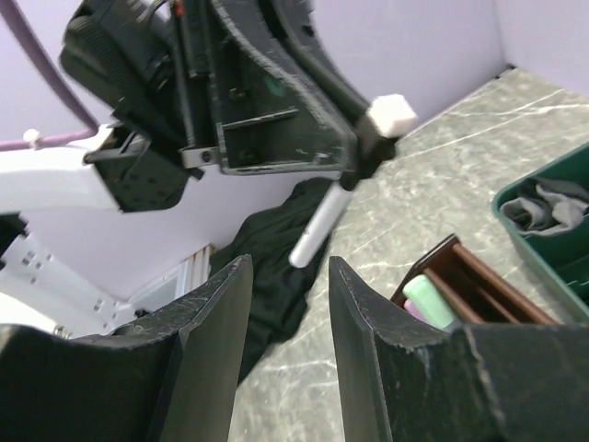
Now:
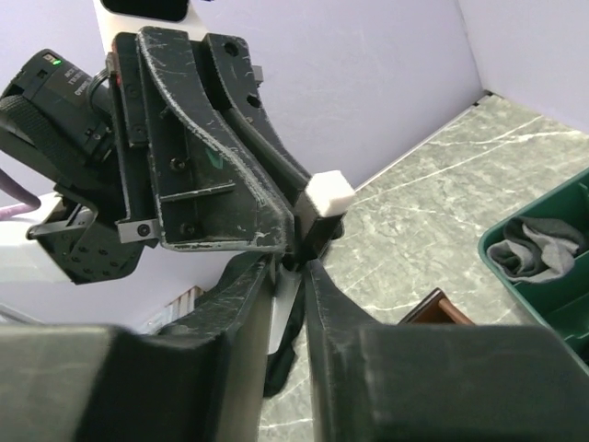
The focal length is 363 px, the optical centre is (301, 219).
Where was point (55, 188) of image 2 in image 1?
[113, 114]
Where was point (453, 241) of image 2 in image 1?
[466, 205]
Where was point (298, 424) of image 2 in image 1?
[308, 366]
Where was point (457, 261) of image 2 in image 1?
[469, 223]
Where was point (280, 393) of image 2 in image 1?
[291, 339]
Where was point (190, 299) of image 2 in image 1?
[205, 257]
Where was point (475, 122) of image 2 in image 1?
[495, 93]
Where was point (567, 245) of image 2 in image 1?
[577, 203]
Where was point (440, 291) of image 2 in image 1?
[454, 236]
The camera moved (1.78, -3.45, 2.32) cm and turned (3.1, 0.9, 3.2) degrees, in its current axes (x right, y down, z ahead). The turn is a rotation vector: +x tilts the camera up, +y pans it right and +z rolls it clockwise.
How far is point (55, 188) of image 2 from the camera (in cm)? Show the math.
Match in image 1: (113, 114)
Lens distortion: small
Corrected for the turn = (113, 114) rotated by (-3.1, -0.9, -3.2) degrees = (103, 145)
Disparity in x = 103 - 55 = 48 px
Pixels from centre = 103 - 301 = -198 px
Depth = (focal length · move right - pixels from centre · move ahead) / disparity = (363 · 1.78 - (-198) · 2.32) / 48 = (646.14 - (-459.36)) / 48 = 1105.5 / 48 = 23.0 cm
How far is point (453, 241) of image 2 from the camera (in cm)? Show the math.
Match in image 1: (466, 205)
Lens distortion: small
Corrected for the turn = (466, 205) rotated by (-3.1, -0.9, -3.2) degrees = (458, 216)
Disparity in y = 216 - 241 = -25 px
Pixels from centre = 216 - 219 = -3 px
Depth = (focal length · move down - pixels from centre · move ahead) / disparity = (363 · (-3.45) - (-3) · 2.32) / (-25) = (-1252.35 - (-6.96)) / (-25) = -1245.39 / (-25) = 49.8 cm
